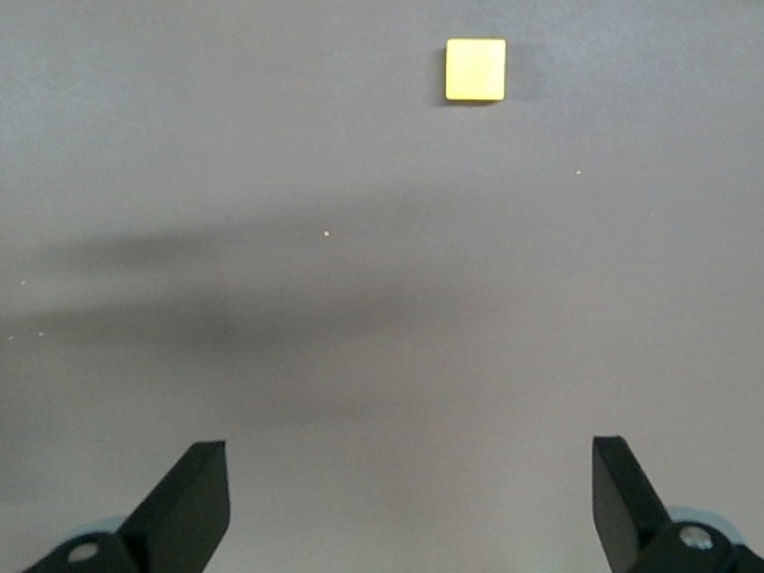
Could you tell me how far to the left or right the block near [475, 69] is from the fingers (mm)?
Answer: 35 mm to the right to line up with the block near [475, 69].
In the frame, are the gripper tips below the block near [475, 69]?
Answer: Yes.
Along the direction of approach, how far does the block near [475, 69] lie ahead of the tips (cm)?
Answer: Still 38.0 cm.
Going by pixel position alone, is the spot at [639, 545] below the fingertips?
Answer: Yes.
